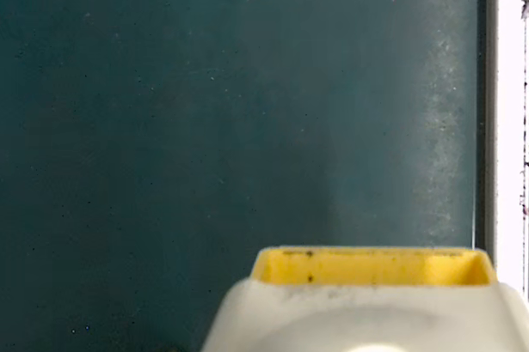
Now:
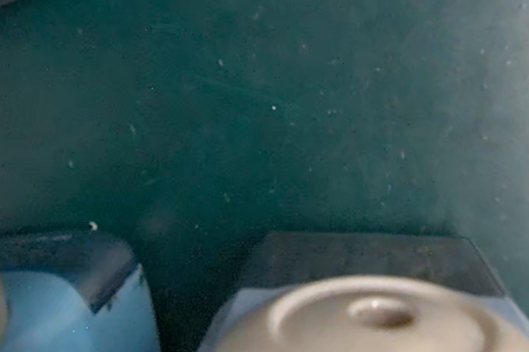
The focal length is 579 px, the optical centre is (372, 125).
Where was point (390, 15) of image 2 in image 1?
out of view
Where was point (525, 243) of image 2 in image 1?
out of view
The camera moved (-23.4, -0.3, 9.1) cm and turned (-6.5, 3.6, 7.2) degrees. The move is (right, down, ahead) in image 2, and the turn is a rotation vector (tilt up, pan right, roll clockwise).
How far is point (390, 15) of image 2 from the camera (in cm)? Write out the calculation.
In image 1: out of view, so can't triangulate
Depth by eye ≈ 13.9 cm
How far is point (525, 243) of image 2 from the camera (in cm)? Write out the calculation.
In image 1: out of view, so can't triangulate
Depth by eye ≈ 14.7 cm
